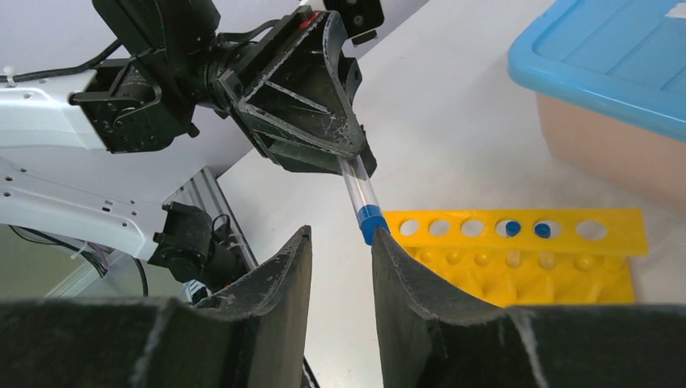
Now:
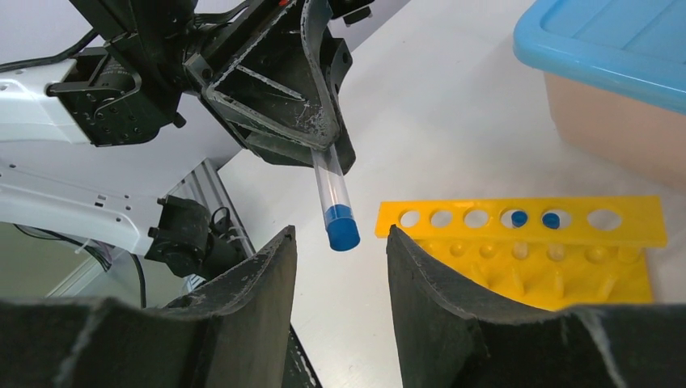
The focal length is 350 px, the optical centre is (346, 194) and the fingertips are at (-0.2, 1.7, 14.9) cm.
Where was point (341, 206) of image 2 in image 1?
[372, 206]
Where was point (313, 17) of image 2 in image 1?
[332, 39]
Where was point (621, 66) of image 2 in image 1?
[606, 90]
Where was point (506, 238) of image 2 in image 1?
[500, 246]
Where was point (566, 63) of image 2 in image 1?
[557, 85]
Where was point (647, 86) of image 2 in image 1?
[631, 109]
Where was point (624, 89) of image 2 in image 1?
[610, 111]
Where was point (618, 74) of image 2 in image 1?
[604, 97]
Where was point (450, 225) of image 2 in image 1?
[447, 234]
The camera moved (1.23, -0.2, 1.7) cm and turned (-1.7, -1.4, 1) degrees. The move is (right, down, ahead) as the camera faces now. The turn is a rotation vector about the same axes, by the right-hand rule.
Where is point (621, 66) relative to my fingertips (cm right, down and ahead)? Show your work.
In image 1: (606, 90)
Lens distortion: small
Without the rotation = (606, 90) rotated by (1.7, 1.4, -1) degrees = (620, 72)
Disparity in y = 72 - 66 = 6 px, too small to triangulate
Depth ≈ 25.6 cm
Right of the camera ≈ 20.5 cm
Down from the camera ≈ -9.5 cm
Offset = (right, down, depth) - fingertips = (20.5, -9.5, 25.6) - (-0.2, 1.7, 14.9) = (20.7, -11.2, 10.7) cm
Between the fingers? no
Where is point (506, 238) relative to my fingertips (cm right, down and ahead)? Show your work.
In image 1: (500, 246)
Lens distortion: small
Without the rotation = (500, 246) rotated by (1.7, 1.4, -1) degrees = (511, 233)
Disparity in x = 511 - 506 = 5 px, too small to triangulate
Depth ≈ 29.3 cm
Right of the camera = (x - centre x) · depth / focal length = (506 - 346) · 29.3 / 350 = 13.4 cm
Down from the camera = (y - centre y) · depth / focal length = (238 - 194) · 29.3 / 350 = 3.7 cm
Offset = (right, down, depth) - fingertips = (13.4, 3.7, 29.3) - (-0.2, 1.7, 14.9) = (13.6, 2.0, 14.4) cm
Between the fingers? no
